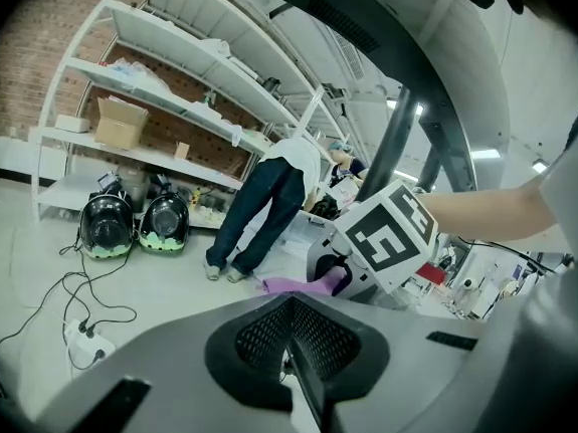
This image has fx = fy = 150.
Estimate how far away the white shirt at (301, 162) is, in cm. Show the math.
True size ≈ 32.7 cm
Edges: (274, 143), (319, 176)
Apparent size = √((319 - 274)² + (176 - 143)²) = 56 px
Depth = focal length · true size / apparent size = 150 · 32.7 / 56 = 87.6 cm
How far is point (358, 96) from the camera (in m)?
2.13
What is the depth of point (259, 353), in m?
0.07
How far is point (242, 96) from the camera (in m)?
1.29
